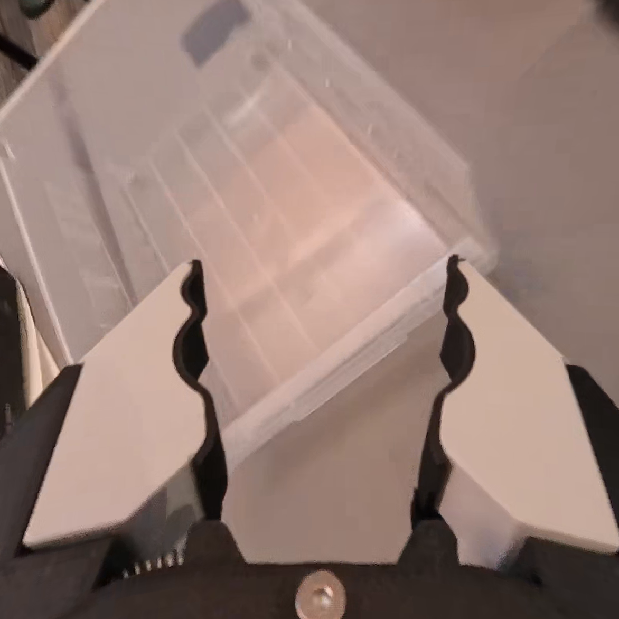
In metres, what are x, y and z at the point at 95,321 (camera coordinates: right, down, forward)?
(-0.146, 0.008, 0.298)

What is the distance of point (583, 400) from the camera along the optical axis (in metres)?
0.08

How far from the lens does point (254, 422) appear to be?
9.00 inches

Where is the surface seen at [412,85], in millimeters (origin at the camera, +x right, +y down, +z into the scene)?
(72, -155, 289)

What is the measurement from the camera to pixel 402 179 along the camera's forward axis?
27.7 centimetres

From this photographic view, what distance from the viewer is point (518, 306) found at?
0.23 m

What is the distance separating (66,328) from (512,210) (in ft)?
0.91

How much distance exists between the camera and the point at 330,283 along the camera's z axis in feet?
0.94

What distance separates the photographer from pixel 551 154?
24.1cm

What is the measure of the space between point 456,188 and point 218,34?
9.41 inches

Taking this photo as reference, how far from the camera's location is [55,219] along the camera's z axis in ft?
1.06

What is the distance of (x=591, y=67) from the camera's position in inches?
9.45
